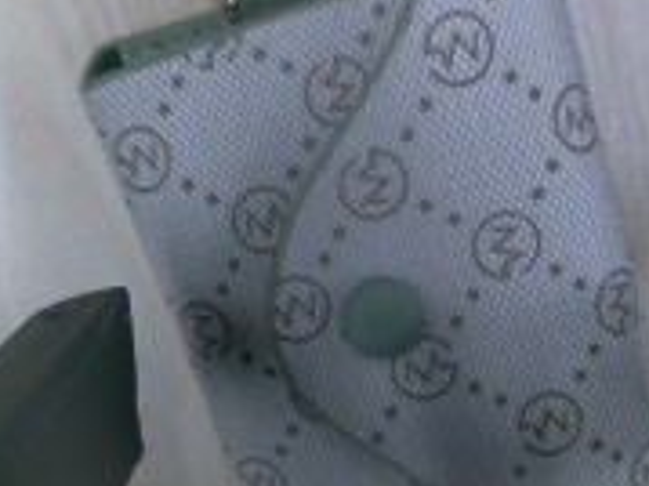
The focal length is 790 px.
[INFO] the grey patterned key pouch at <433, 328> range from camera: 9.8 centimeters
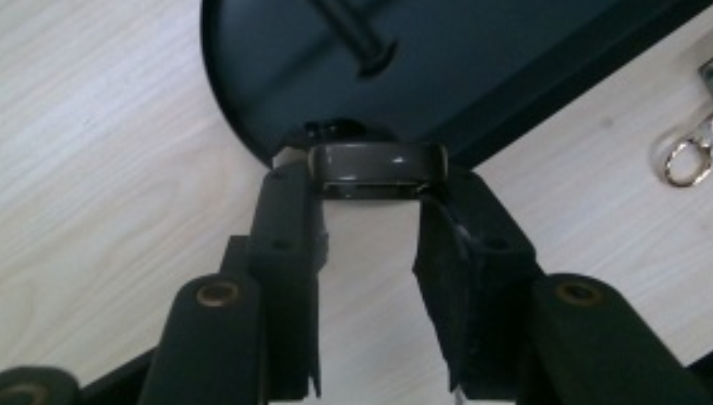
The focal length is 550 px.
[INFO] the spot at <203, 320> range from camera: 6.6 centimeters
